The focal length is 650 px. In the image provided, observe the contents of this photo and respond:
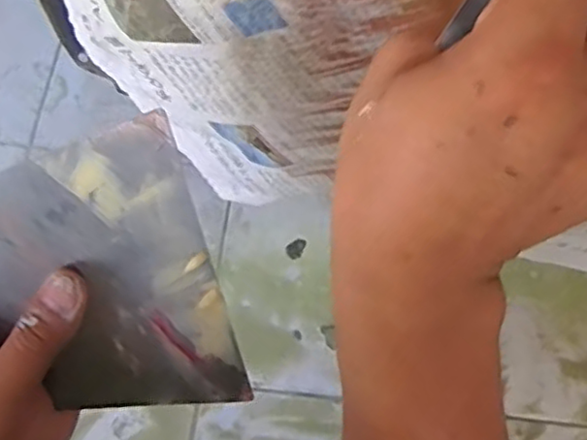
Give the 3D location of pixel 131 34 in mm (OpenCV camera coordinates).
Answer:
(-84, -97, 334)

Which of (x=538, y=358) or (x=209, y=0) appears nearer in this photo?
(x=209, y=0)

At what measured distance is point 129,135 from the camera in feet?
0.77

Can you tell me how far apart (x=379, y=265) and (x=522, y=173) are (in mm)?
52

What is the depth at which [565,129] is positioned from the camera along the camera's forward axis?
0.526 ft

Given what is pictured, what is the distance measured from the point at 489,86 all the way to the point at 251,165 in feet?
0.97

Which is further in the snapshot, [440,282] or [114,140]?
[114,140]

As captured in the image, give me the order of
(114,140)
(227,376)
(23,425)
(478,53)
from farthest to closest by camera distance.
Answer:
(227,376) → (23,425) → (114,140) → (478,53)

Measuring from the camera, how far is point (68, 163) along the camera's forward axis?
0.783 feet

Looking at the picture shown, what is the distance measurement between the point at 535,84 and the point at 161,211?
0.15 m

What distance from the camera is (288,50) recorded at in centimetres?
30.6

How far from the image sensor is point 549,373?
2.801 feet

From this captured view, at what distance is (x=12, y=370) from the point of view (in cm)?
25.5

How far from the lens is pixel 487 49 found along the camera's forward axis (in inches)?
6.23

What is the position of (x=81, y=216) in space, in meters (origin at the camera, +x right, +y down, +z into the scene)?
(-0.081, -0.002, 0.252)

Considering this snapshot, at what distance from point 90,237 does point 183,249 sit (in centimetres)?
3.6

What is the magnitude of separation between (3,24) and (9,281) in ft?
3.06

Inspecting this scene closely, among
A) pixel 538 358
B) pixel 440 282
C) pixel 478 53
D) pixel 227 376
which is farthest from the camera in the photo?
pixel 538 358

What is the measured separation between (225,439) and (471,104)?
2.447ft

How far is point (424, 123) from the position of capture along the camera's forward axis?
0.17m

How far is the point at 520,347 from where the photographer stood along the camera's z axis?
86.4cm

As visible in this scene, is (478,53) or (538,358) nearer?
(478,53)

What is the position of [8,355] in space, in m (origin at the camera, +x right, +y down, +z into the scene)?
(-0.111, 0.052, 0.258)
